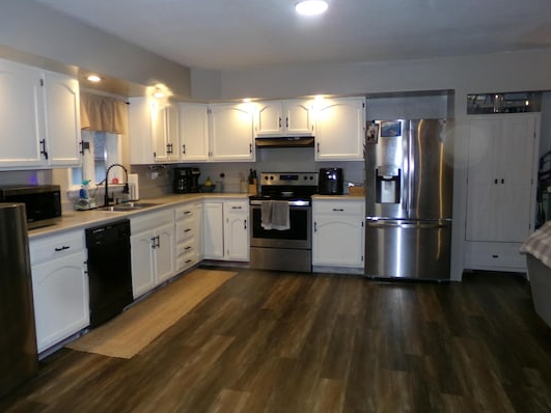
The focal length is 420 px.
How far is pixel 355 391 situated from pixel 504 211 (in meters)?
3.27

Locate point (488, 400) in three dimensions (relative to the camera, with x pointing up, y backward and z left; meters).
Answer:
(-1.08, -2.44, -1.19)

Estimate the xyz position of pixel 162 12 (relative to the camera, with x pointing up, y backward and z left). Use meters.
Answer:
(1.35, -2.91, 0.79)

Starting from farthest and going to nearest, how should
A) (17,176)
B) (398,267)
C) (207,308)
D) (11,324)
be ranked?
1. (398,267)
2. (207,308)
3. (17,176)
4. (11,324)

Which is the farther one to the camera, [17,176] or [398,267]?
[398,267]

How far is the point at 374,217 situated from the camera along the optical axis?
4707 mm

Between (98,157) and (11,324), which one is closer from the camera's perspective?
(11,324)

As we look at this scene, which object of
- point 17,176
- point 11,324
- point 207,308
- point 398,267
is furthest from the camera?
point 398,267

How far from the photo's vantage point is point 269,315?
368cm

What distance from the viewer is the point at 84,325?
3172mm

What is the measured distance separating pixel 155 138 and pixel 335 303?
2626mm

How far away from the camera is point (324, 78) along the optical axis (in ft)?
15.6

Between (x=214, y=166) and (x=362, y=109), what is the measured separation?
214 centimetres

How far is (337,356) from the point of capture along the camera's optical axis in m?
2.96

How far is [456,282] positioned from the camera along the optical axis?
4.68 metres

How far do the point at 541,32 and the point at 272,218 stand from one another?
3.08m

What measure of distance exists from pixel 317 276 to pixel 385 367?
2155mm

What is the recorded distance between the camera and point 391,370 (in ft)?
9.06

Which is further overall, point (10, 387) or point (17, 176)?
point (17, 176)

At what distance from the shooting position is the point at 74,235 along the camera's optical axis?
3029mm

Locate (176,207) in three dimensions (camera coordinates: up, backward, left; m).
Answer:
(-0.01, -4.61, 1.09)

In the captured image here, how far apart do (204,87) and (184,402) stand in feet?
11.8

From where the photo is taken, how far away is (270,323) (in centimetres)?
352
